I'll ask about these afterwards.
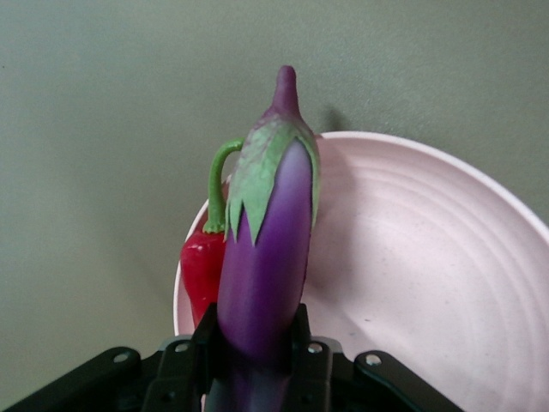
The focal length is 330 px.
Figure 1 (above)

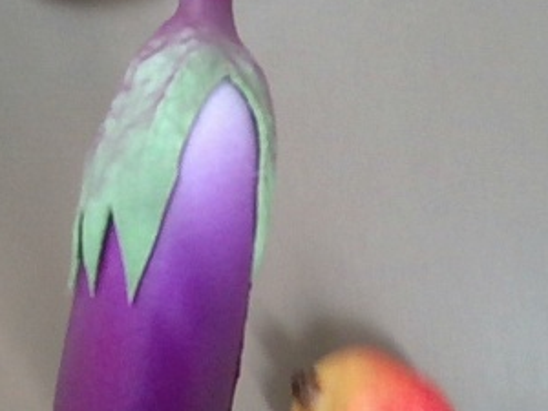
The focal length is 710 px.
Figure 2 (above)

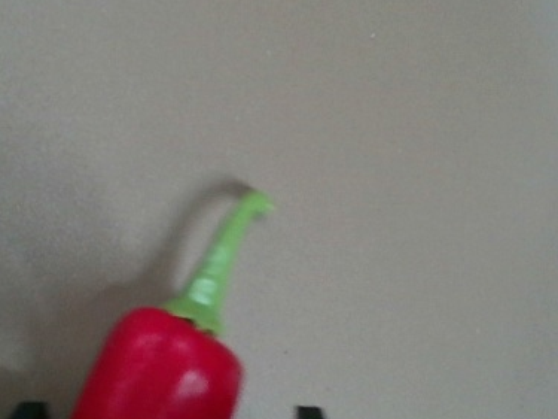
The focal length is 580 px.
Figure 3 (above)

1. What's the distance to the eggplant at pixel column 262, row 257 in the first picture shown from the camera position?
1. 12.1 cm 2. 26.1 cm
1
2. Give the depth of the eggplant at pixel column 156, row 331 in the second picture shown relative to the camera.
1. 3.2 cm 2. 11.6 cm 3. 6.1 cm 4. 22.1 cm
2
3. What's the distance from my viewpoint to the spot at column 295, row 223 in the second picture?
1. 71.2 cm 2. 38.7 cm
2
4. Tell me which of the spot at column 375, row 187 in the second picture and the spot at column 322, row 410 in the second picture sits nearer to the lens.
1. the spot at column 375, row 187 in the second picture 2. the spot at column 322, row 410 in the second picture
2
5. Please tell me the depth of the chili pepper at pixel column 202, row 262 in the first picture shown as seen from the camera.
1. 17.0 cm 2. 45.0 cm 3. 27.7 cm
1
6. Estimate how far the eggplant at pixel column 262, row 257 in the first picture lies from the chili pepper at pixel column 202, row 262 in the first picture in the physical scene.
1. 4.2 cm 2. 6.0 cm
2
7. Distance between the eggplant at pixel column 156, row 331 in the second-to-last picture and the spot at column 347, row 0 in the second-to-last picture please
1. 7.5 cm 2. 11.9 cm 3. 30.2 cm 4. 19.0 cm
3
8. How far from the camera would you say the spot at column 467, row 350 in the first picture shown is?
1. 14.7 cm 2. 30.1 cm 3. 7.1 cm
1
